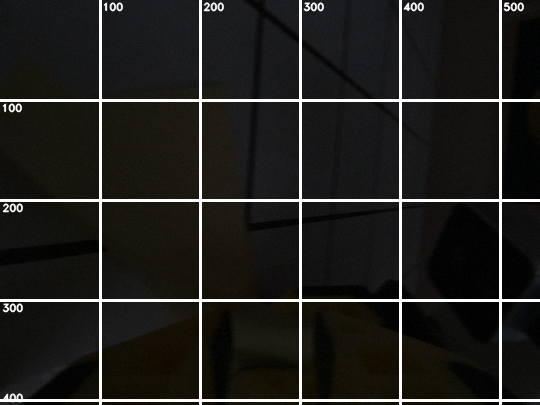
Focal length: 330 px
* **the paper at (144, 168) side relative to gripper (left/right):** left
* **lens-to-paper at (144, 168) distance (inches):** 4.3
